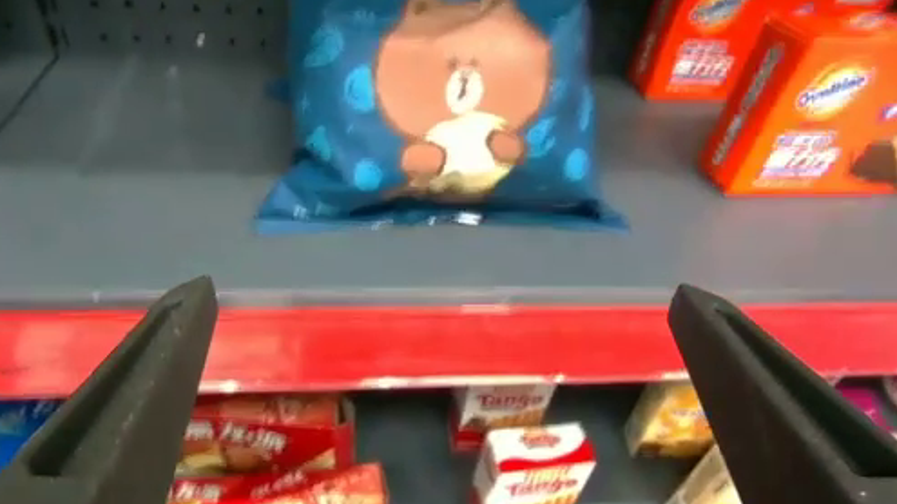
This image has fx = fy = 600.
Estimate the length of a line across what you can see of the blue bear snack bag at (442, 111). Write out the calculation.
Real size ≈ 17.0 cm
Endpoints: (294, 111), (593, 111)
Apparent size = 593 − 294 = 299 px
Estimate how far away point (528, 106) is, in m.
0.320
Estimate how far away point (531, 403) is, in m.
0.691
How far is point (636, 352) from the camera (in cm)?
32.3
